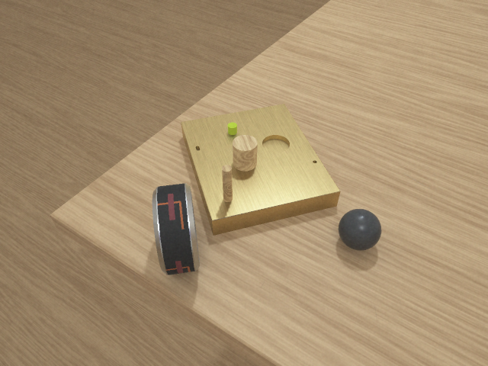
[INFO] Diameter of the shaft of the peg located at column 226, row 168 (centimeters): 1.0
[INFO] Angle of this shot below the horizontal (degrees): 46
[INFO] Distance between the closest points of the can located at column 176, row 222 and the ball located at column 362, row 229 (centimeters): 14.5
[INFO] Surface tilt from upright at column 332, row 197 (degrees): 1
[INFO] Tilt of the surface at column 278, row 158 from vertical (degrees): 90
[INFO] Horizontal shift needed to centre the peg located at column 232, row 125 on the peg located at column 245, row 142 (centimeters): 6.1
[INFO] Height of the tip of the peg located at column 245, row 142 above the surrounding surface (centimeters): 3.1
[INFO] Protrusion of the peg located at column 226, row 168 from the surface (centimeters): 4.6
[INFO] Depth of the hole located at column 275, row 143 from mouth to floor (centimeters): 0.6
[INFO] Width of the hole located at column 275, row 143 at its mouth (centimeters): 3.5
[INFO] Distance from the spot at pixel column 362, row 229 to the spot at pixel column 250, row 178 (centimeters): 13.8
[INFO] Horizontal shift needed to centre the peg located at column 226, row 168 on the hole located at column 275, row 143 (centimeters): 10.9
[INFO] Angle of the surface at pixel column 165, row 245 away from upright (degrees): 34
